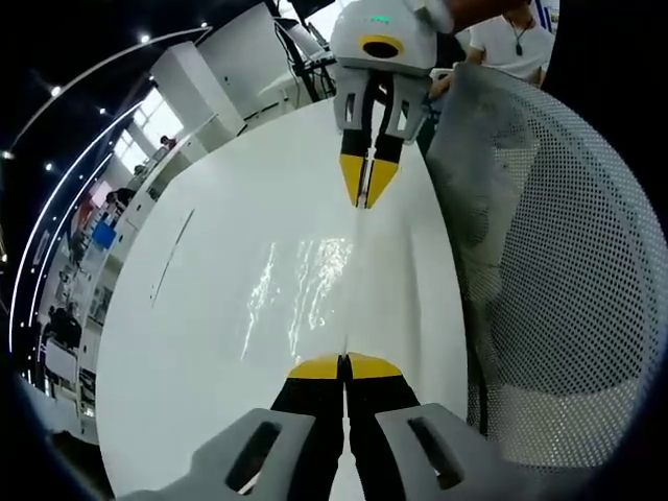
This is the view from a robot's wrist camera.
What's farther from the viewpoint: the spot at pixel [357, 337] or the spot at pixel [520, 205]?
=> the spot at pixel [357, 337]
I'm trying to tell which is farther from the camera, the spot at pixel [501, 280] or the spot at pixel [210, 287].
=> the spot at pixel [210, 287]
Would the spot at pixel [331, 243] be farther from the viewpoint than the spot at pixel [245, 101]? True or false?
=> false
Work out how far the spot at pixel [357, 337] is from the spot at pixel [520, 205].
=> 197 mm
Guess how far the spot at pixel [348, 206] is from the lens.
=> 315 mm
